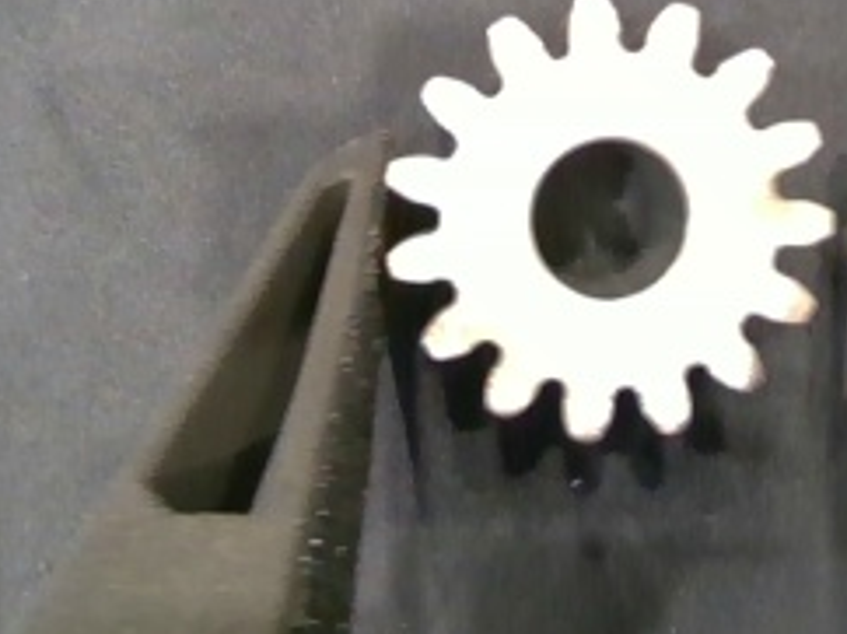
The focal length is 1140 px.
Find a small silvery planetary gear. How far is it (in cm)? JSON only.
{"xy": [617, 218], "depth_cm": 13.0}
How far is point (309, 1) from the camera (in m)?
0.128
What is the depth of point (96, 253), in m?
0.129
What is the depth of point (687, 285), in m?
0.109
